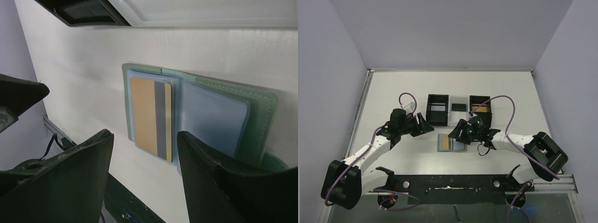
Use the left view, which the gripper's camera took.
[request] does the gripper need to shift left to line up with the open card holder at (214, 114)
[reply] no
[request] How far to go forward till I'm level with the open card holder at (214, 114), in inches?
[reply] 0.4
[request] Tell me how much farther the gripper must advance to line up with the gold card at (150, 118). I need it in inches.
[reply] 1.5
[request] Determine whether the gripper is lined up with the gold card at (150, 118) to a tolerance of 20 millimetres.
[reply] no
